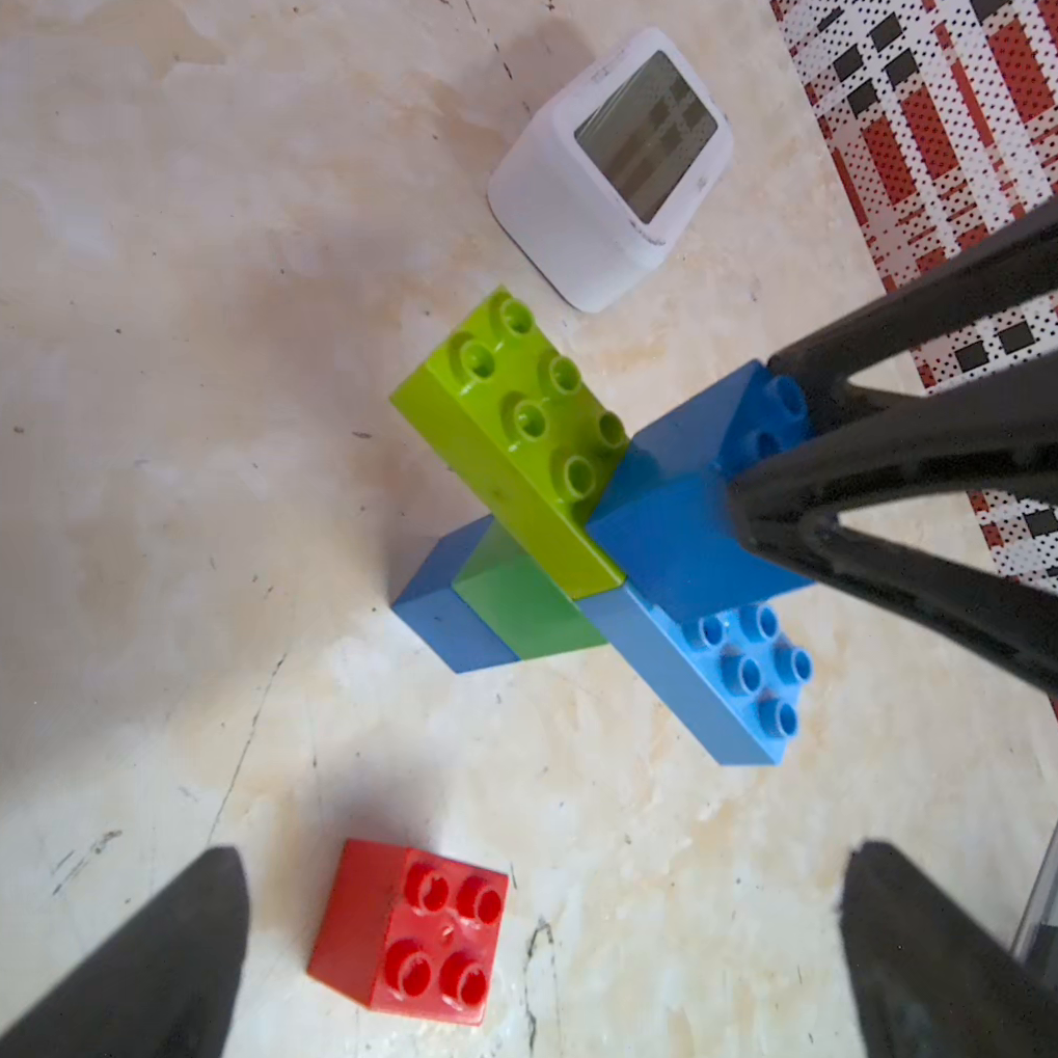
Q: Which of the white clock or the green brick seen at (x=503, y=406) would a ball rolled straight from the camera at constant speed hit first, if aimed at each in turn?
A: The green brick.
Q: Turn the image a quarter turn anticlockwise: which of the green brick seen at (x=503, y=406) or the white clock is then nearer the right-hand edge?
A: The green brick.
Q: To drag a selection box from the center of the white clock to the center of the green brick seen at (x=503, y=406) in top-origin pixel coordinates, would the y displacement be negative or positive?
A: Positive.
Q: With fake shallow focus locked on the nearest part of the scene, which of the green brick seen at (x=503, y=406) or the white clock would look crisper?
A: The green brick.
